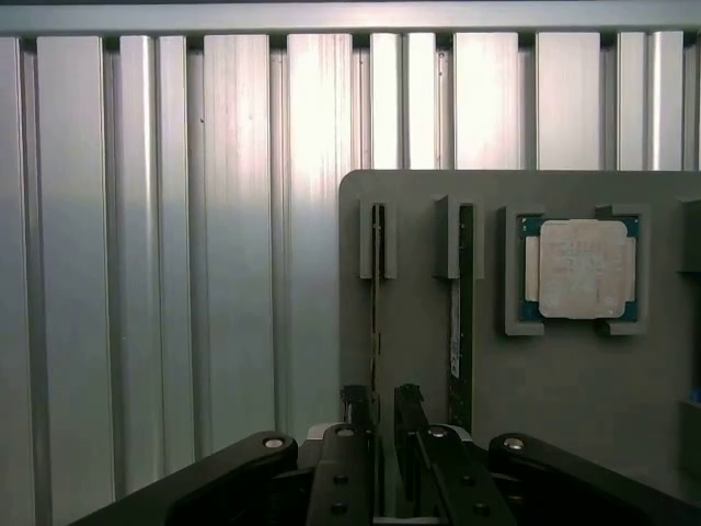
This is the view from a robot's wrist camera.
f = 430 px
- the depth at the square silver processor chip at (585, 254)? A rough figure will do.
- 19 centimetres
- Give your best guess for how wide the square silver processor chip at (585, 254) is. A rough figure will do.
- 4 centimetres
